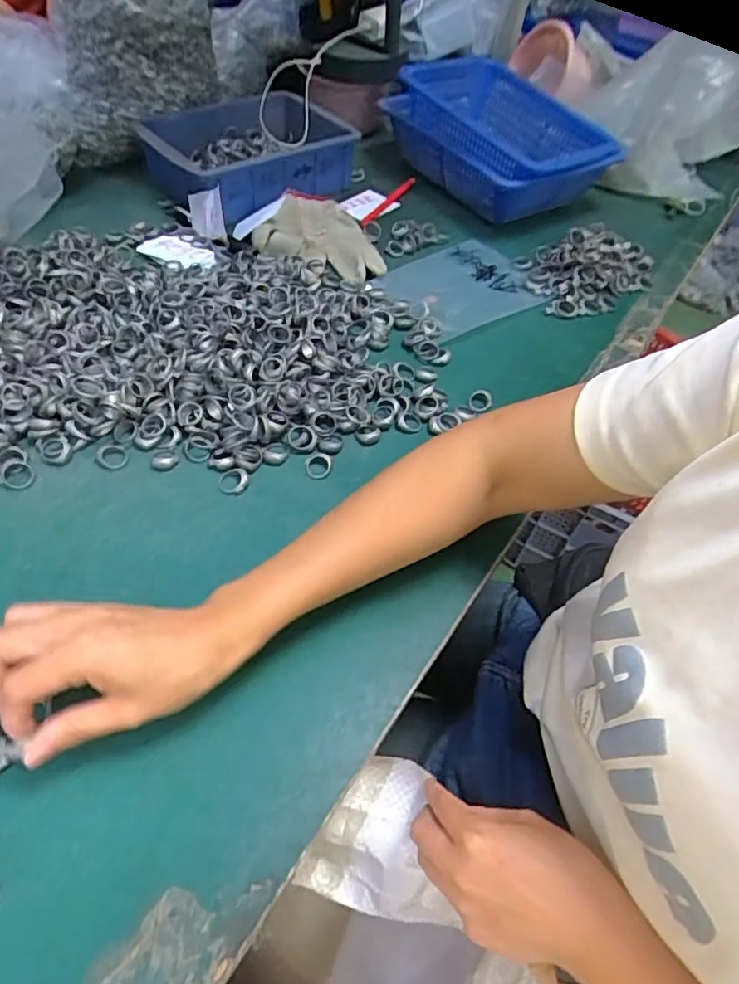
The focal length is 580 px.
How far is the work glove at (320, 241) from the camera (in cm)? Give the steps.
Edges: (254, 228), (385, 272)
Real span ≈ 16.5 cm
Apparent span = √((385 - 254)² + (272 - 228)²) = 138 px
Depth = focal length · real span / apparent span = 580 · 16.5 / 138 = 69.3 cm
